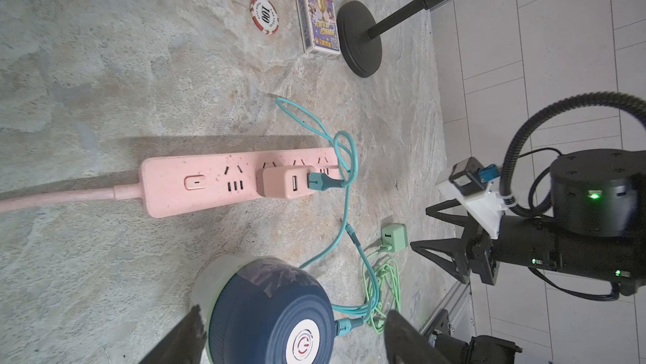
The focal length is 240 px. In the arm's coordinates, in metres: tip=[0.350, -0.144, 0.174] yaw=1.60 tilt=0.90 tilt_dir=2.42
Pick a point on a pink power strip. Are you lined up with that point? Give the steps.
Pink power strip: at (187, 183)
Going straight down, the gripper lands at: (176, 263)
Offset right in the picture ≈ -0.004 m
Offset up in the picture ≈ 0.062 m
Picture right, in the arm's axes = (cos(yaw), sin(yaw)) = (cos(1.60), sin(1.60)) = (-0.029, 1.000)
Picture up, in the arm's axes = (-sin(yaw), cos(yaw)) = (-1.000, -0.029)
Move = offset right × picture right + offset up × picture up = -0.004 × (-0.029, 1.000) + 0.062 × (-1.000, -0.029) = (-0.062, -0.006) m
Goal = tip + move = (0.350, -0.144) + (-0.062, -0.006) = (0.288, -0.150) m
Distance to move = √((-0.062)² + (-0.006)²) = 0.062 m
Lined up (within 0.02 m)? 0.062 ≥ 0.02, so no
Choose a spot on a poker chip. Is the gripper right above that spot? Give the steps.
Poker chip: at (262, 10)
Going straight down, the gripper lands at: (176, 263)
Offset right in the picture ≈ 0.075 m
Offset up in the picture ≈ 0.261 m
Picture right, in the arm's axes = (cos(yaw), sin(yaw)) = (cos(1.60), sin(1.60)) = (-0.029, 1.000)
Picture up, in the arm's axes = (-sin(yaw), cos(yaw)) = (-1.000, -0.029)
Move = offset right × picture right + offset up × picture up = 0.075 × (-0.029, 1.000) + 0.261 × (-1.000, -0.029) = (-0.263, 0.067) m
Goal = tip + move = (0.350, -0.144) + (-0.263, 0.067) = (0.087, -0.077) m
Distance to move = √((-0.263)² + 0.067²) = 0.271 m
Lined up (within 0.02 m)? 0.271 ≥ 0.02, so no
